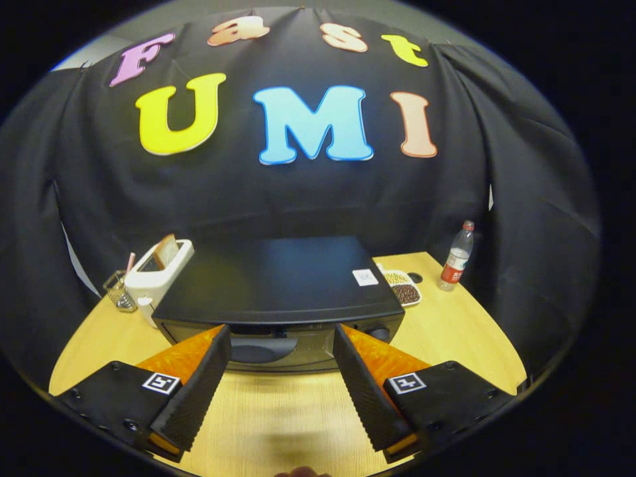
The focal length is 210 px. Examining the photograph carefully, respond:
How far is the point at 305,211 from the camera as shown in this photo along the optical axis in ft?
2.259

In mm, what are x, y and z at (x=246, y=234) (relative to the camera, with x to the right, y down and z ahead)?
(-232, -17, 672)

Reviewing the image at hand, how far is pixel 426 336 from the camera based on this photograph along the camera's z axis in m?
0.350

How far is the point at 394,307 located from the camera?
22.0cm

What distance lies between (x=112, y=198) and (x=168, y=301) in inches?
25.96

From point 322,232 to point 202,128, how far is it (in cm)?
56.5

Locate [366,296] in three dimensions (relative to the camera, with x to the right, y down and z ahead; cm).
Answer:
(5.8, 7.8, 24.0)

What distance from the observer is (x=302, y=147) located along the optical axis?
1.979 feet

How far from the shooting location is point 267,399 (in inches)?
8.66

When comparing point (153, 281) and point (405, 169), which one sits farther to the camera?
point (405, 169)

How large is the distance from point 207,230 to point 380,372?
0.688m

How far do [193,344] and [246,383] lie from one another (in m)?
0.245

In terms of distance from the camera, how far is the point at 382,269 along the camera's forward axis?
1.998ft

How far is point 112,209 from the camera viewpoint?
0.494 meters

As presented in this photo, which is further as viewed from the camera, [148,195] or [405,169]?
[405,169]

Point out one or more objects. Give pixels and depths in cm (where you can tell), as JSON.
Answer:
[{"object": "small wire holder", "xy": [120, 291]}, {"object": "plastic bottle", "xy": [457, 257], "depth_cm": 45.6}, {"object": "bare wooden table", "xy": [268, 417]}, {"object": "toaster oven", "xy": [281, 285], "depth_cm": 26.0}, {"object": "knob", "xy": [377, 333]}, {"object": "white toaster", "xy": [157, 275], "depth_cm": 29.0}]

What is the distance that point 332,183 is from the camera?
2.202 feet

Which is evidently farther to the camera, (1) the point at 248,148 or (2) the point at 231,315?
(1) the point at 248,148
